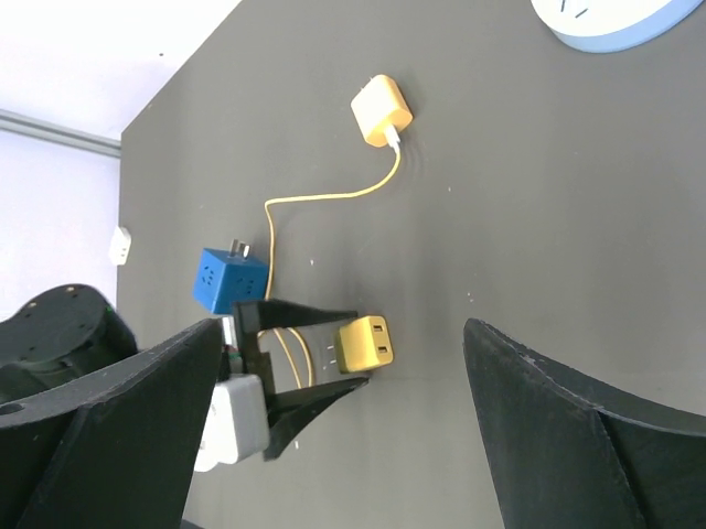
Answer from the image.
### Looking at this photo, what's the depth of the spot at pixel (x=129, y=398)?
It's roughly 87 mm from the lens.

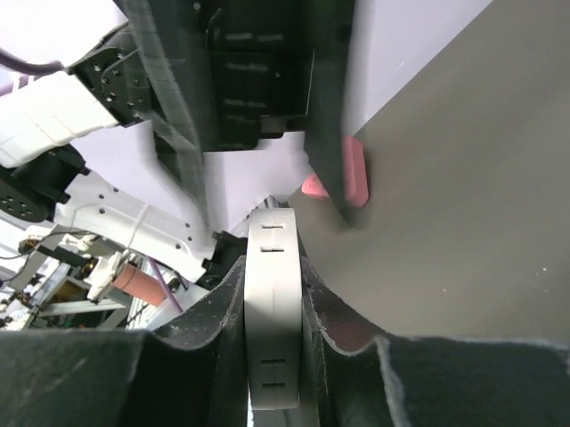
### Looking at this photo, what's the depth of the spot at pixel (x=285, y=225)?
It's roughly 123 mm from the lens.

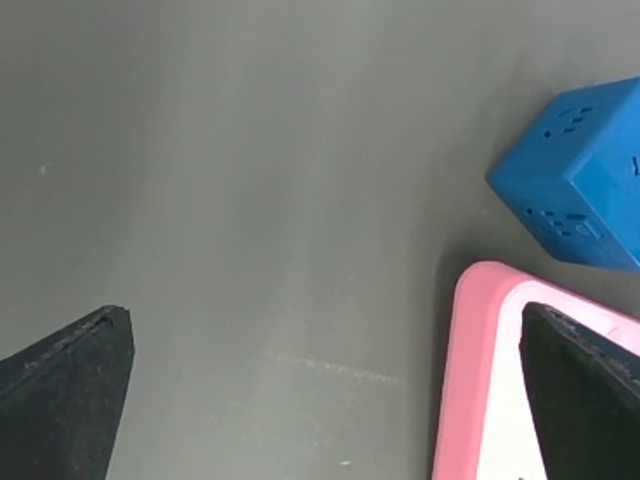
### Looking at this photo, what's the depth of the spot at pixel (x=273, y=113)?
It's roughly 285 mm from the lens.

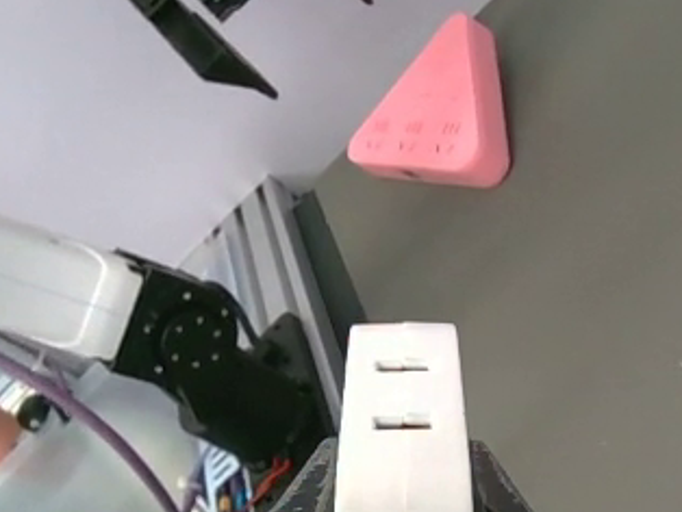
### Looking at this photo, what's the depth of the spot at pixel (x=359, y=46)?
It's roughly 779 mm from the lens.

